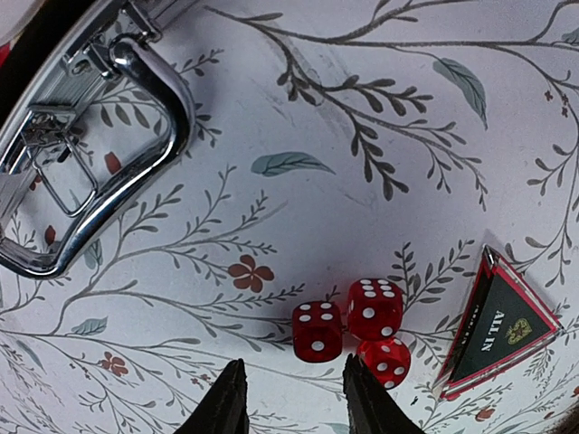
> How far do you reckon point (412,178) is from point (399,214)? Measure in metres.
0.012
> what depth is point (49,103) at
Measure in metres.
0.070
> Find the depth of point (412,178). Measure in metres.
0.092
